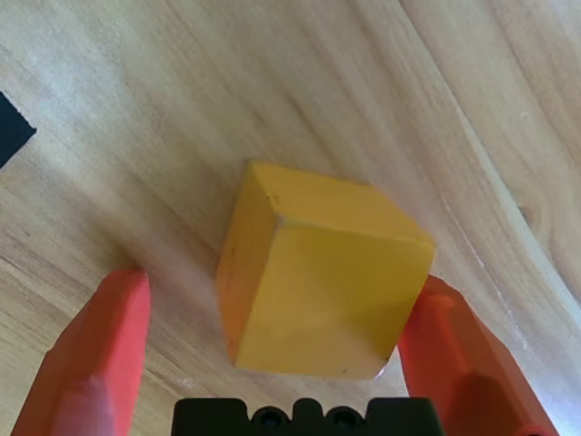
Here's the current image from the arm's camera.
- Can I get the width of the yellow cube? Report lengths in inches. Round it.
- 2 in
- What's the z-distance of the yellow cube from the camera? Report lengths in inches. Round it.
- 4 in
